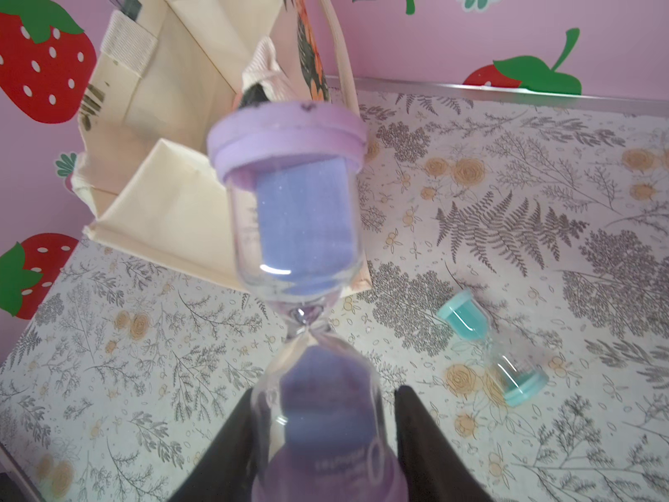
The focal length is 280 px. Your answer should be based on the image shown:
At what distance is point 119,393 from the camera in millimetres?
404

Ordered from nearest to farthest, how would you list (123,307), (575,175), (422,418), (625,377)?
1. (422,418)
2. (625,377)
3. (575,175)
4. (123,307)

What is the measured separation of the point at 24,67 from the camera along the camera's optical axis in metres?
0.460

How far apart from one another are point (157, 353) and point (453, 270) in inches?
16.81

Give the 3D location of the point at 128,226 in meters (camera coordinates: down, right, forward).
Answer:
(-0.015, -0.129, 0.173)

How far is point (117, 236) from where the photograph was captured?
170 mm

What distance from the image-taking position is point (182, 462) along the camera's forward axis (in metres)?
0.349

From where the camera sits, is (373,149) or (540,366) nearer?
(540,366)

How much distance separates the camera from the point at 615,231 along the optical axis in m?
0.313

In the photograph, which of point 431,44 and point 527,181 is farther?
point 431,44

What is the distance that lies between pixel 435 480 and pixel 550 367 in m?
0.304

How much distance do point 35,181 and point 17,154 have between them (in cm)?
4.8

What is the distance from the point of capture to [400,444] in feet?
0.285

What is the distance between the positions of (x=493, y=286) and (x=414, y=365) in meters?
0.123

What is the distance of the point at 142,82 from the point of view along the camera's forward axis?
26.2 centimetres

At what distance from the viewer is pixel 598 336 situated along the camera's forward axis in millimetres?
287

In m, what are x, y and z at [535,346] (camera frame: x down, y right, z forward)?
(0.091, 0.207, 0.297)
